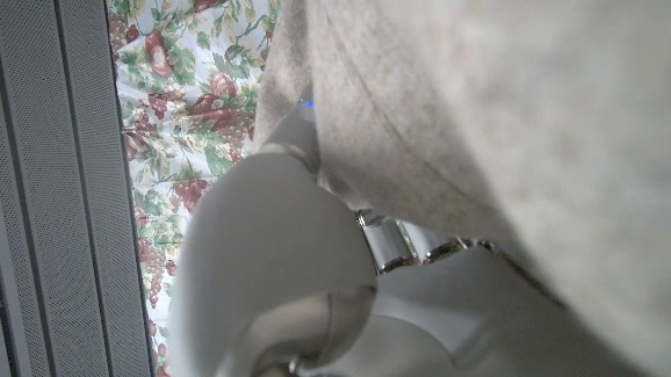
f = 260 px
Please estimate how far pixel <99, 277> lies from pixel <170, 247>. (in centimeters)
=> 89.7
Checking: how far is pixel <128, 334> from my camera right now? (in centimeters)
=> 114.9
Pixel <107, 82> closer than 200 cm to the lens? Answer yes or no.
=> Yes.
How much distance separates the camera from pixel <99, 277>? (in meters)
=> 1.168
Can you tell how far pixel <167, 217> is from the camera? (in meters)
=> 0.650
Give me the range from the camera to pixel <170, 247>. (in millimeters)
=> 645
